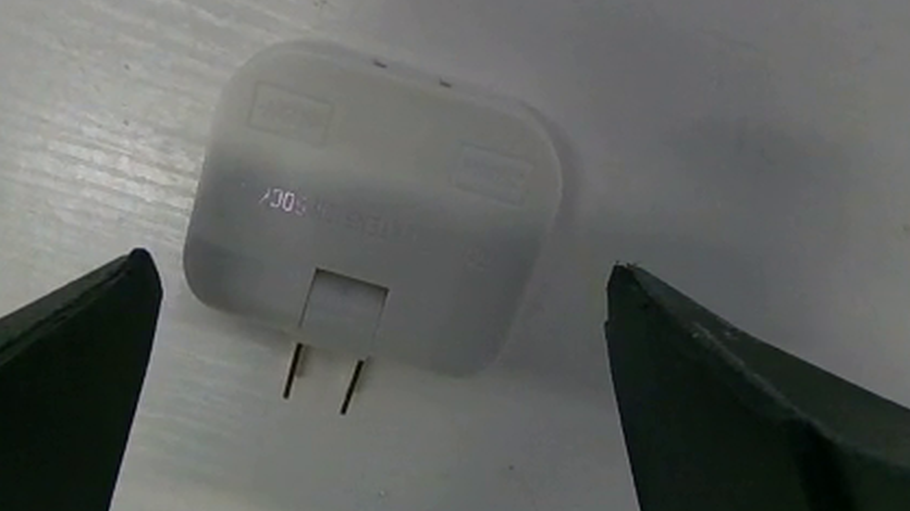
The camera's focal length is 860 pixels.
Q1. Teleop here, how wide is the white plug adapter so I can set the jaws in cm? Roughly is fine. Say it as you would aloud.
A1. Six centimetres.

